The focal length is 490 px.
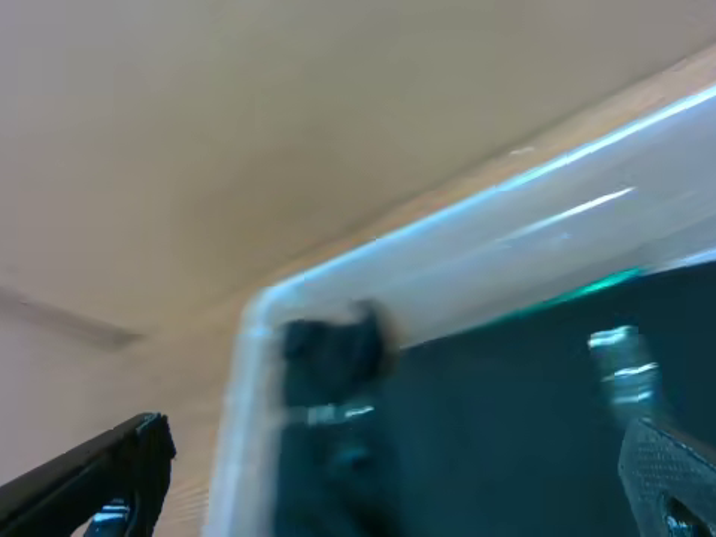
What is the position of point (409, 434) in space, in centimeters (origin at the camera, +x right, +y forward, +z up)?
(3.4, 31.0, -10.7)

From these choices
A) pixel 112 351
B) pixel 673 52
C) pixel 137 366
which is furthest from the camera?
pixel 112 351

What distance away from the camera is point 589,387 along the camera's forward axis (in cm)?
26.9

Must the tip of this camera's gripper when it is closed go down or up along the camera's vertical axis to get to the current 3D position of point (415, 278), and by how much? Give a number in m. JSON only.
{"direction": "up", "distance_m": 0.027}

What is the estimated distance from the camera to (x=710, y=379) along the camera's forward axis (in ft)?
0.76

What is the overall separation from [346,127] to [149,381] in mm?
544

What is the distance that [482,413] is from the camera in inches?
11.57

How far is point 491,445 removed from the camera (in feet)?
0.93

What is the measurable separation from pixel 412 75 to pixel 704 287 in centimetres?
28.9

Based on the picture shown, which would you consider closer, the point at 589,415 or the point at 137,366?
the point at 589,415

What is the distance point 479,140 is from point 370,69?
13.6 centimetres

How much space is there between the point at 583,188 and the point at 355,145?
0.27m

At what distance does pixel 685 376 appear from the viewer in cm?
24.0

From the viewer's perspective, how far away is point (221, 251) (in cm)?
64.5

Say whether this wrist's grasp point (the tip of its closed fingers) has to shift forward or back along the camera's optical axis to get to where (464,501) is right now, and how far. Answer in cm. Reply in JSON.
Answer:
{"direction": "forward", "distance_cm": 18.1}

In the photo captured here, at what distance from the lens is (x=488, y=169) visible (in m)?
0.50

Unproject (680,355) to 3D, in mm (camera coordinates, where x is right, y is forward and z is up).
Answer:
(174, 247, -47)

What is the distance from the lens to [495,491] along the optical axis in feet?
0.88

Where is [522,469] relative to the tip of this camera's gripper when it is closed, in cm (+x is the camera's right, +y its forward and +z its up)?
(8.6, 17.3, -7.9)

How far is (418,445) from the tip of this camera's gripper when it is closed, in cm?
22.5

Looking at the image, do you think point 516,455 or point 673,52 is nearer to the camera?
point 516,455

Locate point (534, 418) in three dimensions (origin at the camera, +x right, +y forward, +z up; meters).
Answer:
(0.104, 0.277, -0.088)

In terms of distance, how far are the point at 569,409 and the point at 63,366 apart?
2.813 ft

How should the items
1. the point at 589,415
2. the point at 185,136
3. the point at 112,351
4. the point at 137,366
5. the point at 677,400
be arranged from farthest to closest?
the point at 112,351
the point at 137,366
the point at 185,136
the point at 589,415
the point at 677,400

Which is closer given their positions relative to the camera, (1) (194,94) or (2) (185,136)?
(1) (194,94)

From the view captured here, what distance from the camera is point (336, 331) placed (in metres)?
0.39

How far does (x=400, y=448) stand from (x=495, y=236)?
5.95 inches
